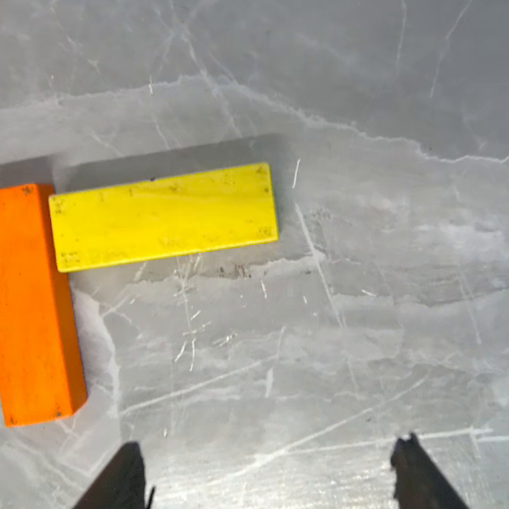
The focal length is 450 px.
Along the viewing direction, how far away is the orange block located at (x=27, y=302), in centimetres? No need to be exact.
It's 18 cm away.

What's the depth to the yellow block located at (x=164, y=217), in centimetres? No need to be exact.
I'd say 18 cm.

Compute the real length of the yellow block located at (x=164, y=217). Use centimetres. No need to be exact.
About 9 cm.

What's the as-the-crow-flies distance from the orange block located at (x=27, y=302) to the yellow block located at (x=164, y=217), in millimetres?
About 64 mm, straight-line.

